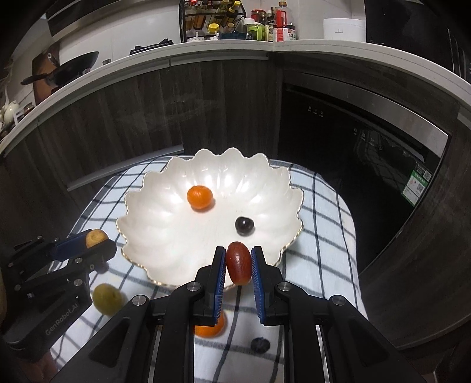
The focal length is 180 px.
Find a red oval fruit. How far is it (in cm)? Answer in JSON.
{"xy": [238, 263], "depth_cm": 11.0}
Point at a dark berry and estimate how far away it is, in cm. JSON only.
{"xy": [260, 345], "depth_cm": 15.7}
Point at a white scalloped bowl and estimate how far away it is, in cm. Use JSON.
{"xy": [153, 242], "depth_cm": 26.6}
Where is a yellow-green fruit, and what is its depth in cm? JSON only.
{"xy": [107, 298], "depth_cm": 16.8}
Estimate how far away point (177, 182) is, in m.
0.351
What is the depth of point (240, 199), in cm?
34.0
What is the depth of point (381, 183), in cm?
33.1
